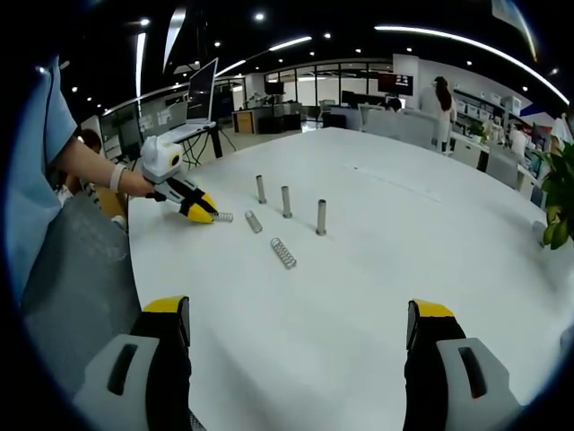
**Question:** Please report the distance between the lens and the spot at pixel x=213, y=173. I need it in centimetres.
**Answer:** The camera sees the spot at pixel x=213, y=173 at a depth of 54.9 cm.

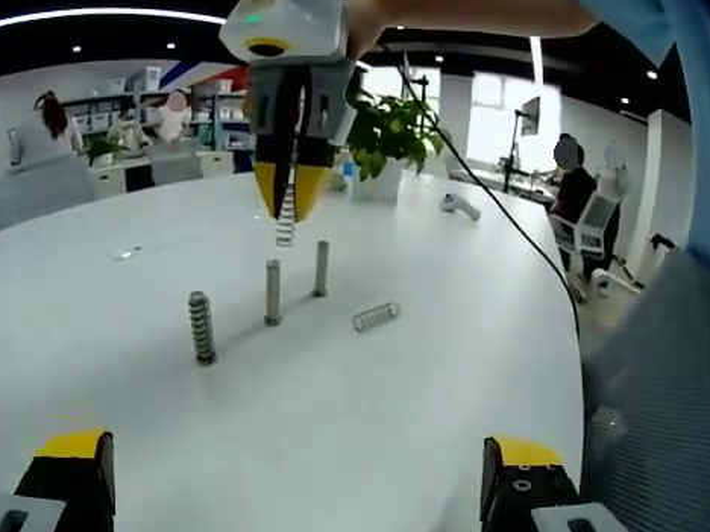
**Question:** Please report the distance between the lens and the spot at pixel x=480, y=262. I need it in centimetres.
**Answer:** The camera sees the spot at pixel x=480, y=262 at a depth of 50.5 cm.

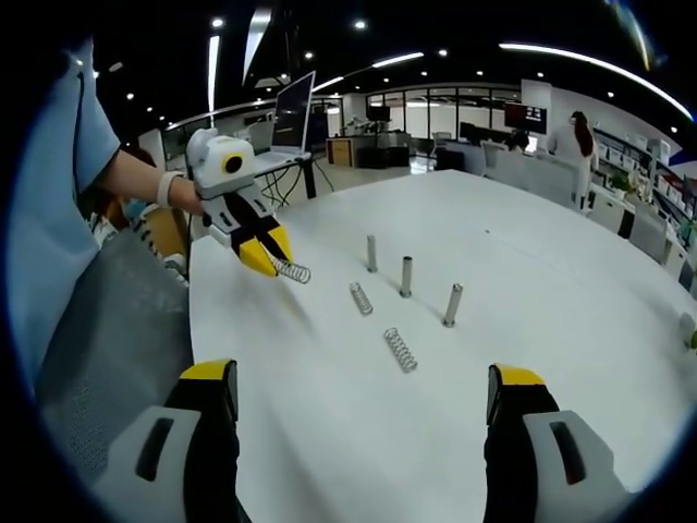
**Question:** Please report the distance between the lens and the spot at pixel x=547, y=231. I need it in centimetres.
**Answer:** The camera sees the spot at pixel x=547, y=231 at a depth of 46.0 cm.

